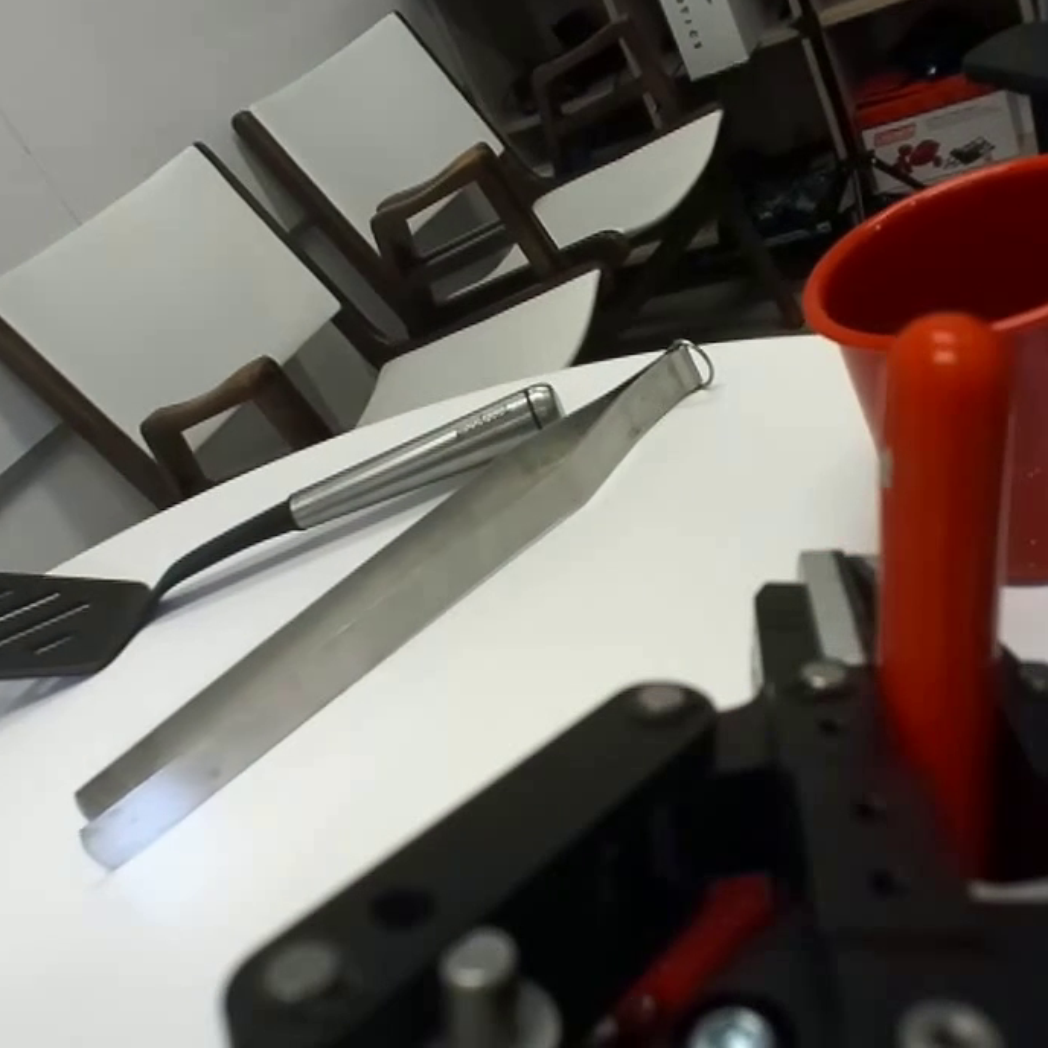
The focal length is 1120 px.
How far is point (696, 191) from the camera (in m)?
1.845
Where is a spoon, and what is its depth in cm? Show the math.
Position in the image: (946, 501)
Edges: (880, 591), (997, 596)
Size in pixels = √((997 − 880)² + (596 − 591)²) = 117 px
True size ≈ 1.2 cm
Depth = focal length × true size ÷ size in pixels = 1120 × 1.2 ÷ 117 = 11.5 cm
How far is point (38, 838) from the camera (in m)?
0.395
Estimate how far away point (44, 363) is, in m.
1.417
